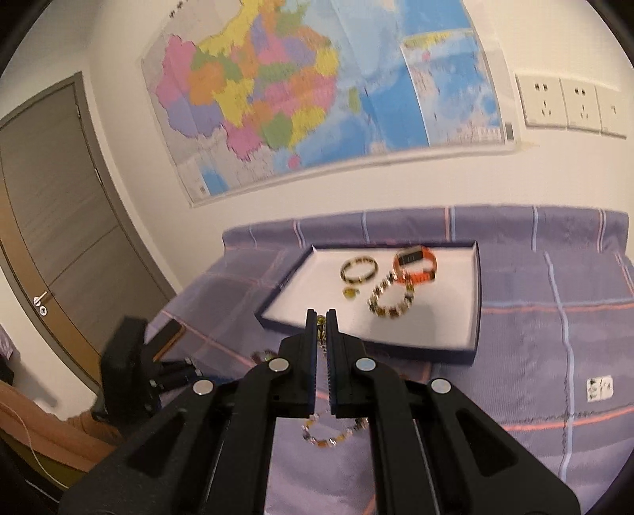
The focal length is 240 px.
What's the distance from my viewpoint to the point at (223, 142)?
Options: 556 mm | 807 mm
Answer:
556 mm
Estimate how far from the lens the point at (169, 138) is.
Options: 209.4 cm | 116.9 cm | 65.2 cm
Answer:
65.2 cm
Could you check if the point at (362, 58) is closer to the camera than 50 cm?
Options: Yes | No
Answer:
Yes
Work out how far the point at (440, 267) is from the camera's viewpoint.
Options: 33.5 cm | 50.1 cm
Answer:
33.5 cm
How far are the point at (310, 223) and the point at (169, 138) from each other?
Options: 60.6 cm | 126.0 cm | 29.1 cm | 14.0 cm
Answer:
60.6 cm
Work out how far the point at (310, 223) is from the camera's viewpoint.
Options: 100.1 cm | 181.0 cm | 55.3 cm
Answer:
55.3 cm
